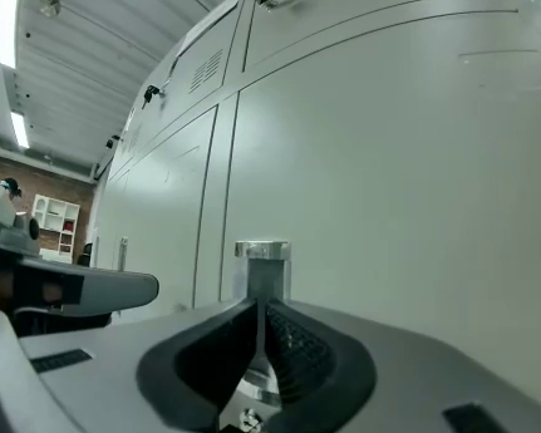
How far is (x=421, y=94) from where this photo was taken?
0.077 meters

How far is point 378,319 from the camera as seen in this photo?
0.253 ft

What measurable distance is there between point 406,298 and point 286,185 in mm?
87

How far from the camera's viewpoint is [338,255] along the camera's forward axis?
93 mm

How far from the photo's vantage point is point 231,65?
0.188 meters

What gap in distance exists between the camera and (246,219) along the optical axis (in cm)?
13.0

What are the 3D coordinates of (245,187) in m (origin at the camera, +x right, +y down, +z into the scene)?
(-0.018, -0.021, 0.136)

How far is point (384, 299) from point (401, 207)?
0.140 ft

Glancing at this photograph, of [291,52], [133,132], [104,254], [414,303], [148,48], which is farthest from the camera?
[148,48]

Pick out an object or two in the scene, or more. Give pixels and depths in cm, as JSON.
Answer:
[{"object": "locker door", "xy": [422, 128], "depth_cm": 7.7}]

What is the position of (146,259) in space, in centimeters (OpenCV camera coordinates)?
(-15.5, 5.6, 21.1)

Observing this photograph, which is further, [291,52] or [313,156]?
[291,52]

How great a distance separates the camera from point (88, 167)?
3.159 metres

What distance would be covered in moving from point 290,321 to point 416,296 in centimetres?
5.9

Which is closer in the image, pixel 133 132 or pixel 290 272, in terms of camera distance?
pixel 290 272

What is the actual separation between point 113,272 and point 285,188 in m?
0.135

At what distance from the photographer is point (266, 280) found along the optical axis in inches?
4.61

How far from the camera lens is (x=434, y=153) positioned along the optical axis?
2.88 inches
